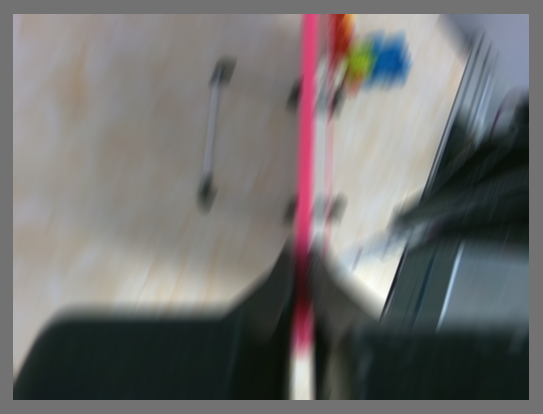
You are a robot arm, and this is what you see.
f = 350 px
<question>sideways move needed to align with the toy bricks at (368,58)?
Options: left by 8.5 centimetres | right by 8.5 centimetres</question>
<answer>right by 8.5 centimetres</answer>
